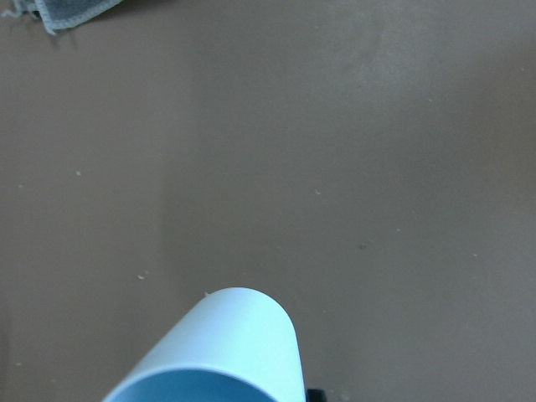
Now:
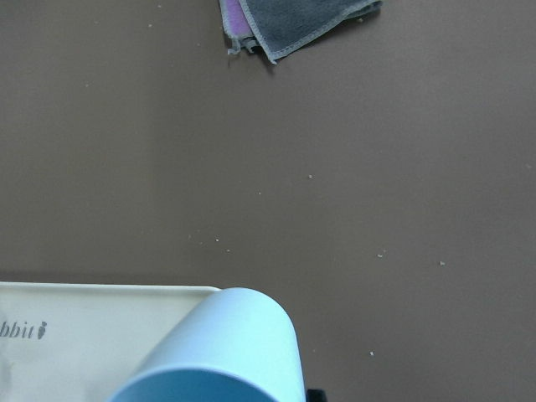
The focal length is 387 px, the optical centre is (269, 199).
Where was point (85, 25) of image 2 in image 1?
out of view
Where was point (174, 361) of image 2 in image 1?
moved
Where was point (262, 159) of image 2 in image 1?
[30, 145]
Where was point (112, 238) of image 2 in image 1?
out of view
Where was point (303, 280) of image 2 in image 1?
[55, 293]
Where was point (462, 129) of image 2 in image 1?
[252, 137]
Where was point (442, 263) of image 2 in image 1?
[208, 290]
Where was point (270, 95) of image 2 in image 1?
[51, 70]
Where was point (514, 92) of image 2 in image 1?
[314, 101]
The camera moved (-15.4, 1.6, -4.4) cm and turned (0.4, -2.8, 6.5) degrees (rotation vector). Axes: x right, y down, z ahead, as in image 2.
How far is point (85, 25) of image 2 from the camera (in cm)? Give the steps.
Match in image 1: out of view, so can't triangulate
Depth ~ 36.5 cm
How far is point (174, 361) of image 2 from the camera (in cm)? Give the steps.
Match in image 1: it moved, so can't triangulate
Depth ~ 17.6 cm
